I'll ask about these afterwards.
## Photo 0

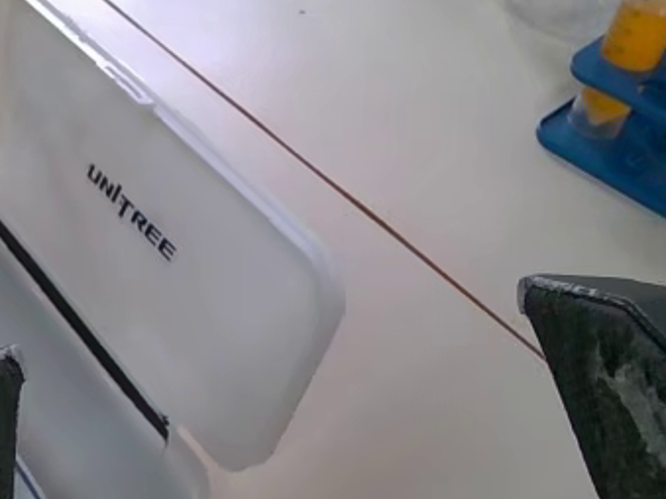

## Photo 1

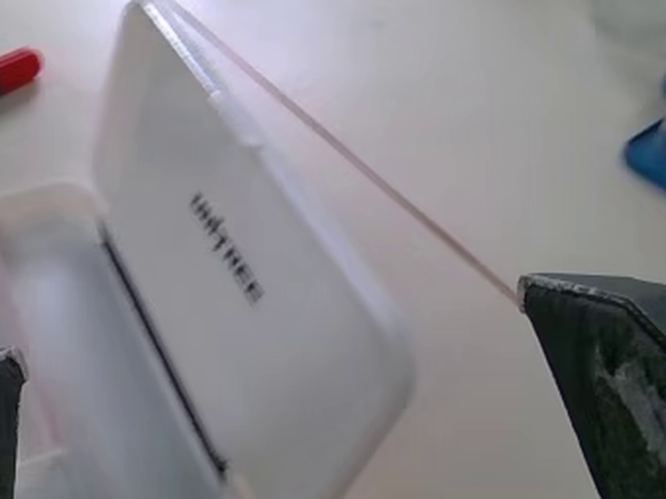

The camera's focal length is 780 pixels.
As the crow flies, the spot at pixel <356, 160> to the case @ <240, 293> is 7.1 inches.
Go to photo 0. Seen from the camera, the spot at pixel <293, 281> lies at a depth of 8.1 inches.
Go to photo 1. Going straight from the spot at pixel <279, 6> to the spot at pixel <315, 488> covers 14.1 inches.
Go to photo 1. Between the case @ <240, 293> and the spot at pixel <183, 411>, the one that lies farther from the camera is the spot at pixel <183, 411>.
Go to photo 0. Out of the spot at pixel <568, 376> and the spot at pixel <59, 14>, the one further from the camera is the spot at pixel <59, 14>.
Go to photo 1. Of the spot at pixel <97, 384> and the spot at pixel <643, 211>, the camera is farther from the spot at pixel <643, 211>.
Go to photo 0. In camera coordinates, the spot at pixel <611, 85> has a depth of 16.0 inches.
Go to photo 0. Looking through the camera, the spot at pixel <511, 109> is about 19.0 inches away.
